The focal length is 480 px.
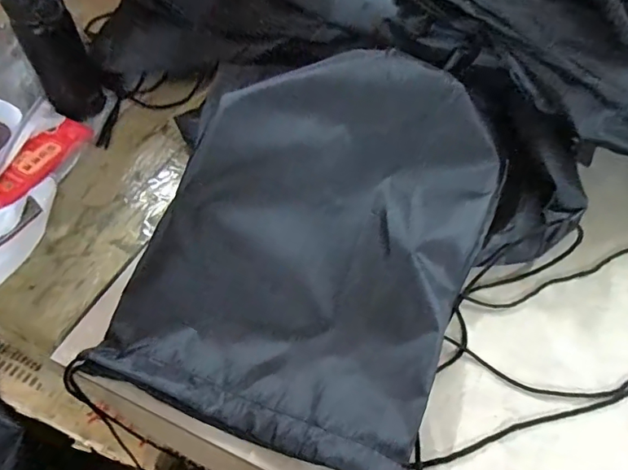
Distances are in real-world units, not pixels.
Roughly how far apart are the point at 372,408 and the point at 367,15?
0.435m

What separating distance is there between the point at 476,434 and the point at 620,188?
13.07 inches

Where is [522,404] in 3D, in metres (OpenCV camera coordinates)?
(0.167, 0.137, 0.378)

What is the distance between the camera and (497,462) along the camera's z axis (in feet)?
1.148

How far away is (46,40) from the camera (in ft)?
1.806

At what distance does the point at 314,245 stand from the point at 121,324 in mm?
180

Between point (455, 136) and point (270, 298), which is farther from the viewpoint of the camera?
point (455, 136)

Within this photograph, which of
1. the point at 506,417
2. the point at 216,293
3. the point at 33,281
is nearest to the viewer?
the point at 506,417

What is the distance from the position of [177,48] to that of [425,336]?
52.5 cm

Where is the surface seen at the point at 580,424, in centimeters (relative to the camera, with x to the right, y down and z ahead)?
(20.7, 14.8, 36.6)

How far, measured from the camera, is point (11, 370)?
668 millimetres

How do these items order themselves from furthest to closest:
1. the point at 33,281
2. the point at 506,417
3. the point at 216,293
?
the point at 33,281
the point at 216,293
the point at 506,417

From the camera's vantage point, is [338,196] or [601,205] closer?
[338,196]

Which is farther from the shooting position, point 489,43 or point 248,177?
point 489,43

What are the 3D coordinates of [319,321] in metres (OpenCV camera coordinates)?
(0.005, 0.076, 0.413)

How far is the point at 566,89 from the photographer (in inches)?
18.57

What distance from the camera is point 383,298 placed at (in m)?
0.410

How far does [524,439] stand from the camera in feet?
1.182

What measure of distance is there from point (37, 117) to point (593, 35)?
59.4 cm

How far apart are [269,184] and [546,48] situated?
0.291 meters

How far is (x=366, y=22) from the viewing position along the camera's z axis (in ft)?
1.866

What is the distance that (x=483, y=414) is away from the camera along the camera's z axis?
14.75 inches

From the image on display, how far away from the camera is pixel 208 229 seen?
0.434 meters
